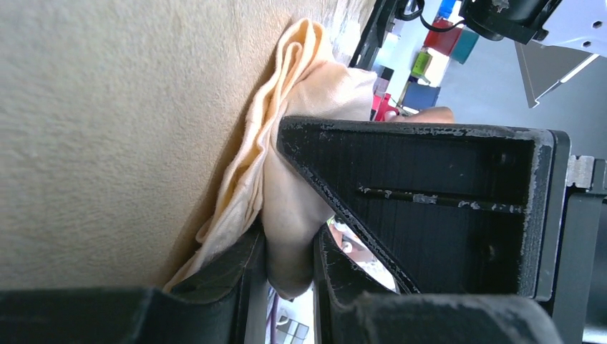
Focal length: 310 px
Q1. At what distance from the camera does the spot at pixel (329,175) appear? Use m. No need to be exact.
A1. Somewhere near 0.11m.

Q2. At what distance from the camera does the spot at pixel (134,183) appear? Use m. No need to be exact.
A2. Somewhere near 0.06m.

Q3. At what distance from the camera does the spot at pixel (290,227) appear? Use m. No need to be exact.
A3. Somewhere near 0.12m.

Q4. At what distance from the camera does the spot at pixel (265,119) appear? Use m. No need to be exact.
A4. Somewhere near 0.11m.

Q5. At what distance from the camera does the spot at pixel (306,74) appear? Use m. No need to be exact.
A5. Somewhere near 0.12m.

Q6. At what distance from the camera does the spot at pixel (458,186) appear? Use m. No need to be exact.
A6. Somewhere near 0.10m.

